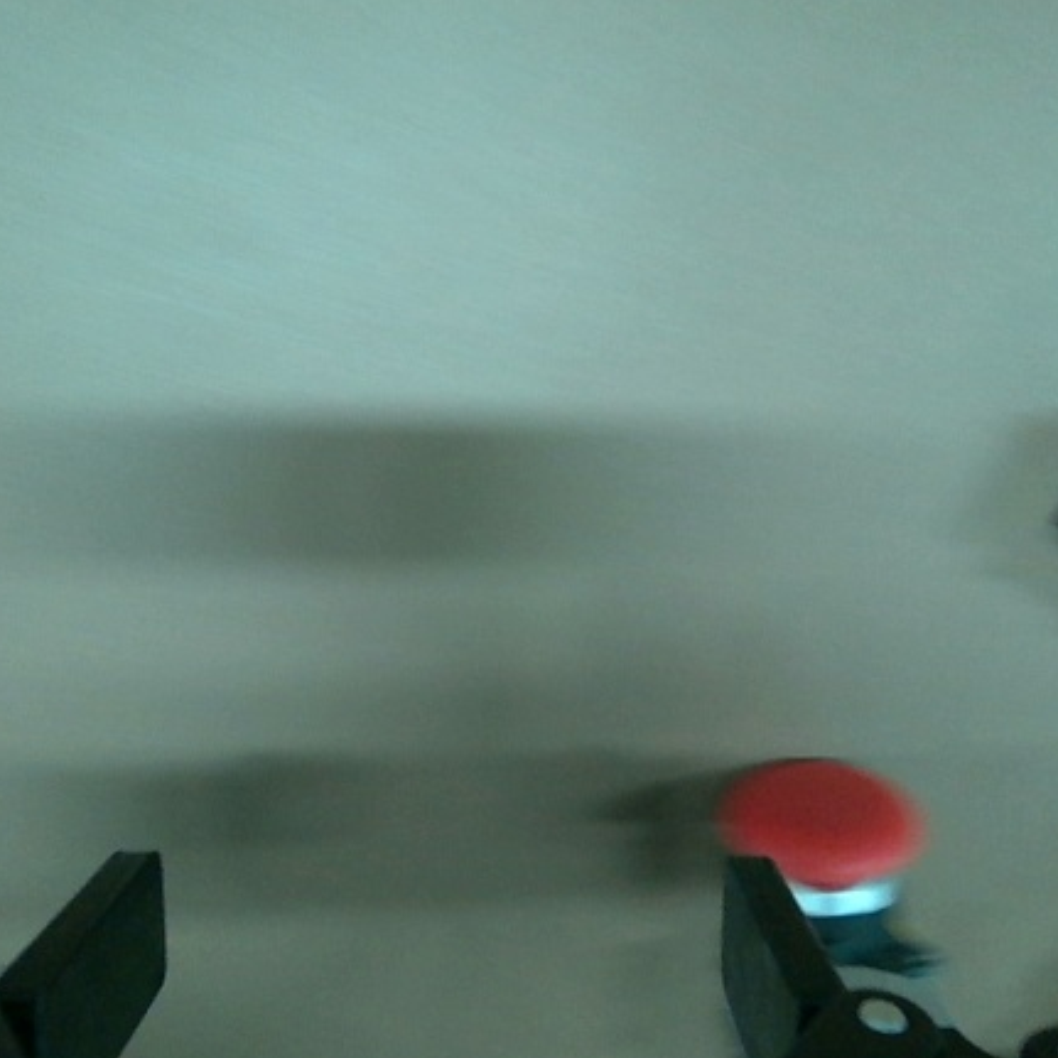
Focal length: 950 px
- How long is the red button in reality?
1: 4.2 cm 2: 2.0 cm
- 1: 4.2 cm
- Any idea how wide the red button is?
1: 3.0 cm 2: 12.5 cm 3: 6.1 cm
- 1: 3.0 cm
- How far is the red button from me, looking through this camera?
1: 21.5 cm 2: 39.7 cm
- 1: 21.5 cm
